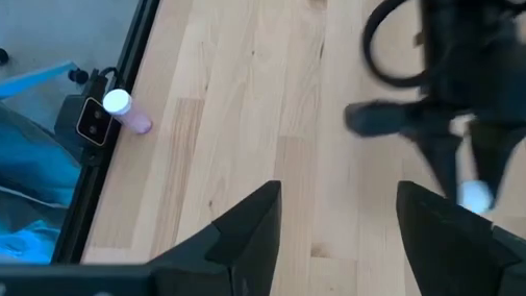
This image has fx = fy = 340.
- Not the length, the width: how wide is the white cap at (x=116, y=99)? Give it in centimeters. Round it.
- 3 centimeters
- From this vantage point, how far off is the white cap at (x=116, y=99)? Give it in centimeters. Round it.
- 34 centimeters
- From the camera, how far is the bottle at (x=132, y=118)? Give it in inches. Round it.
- 14 inches
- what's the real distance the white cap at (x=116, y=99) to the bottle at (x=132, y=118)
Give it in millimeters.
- 28 millimeters
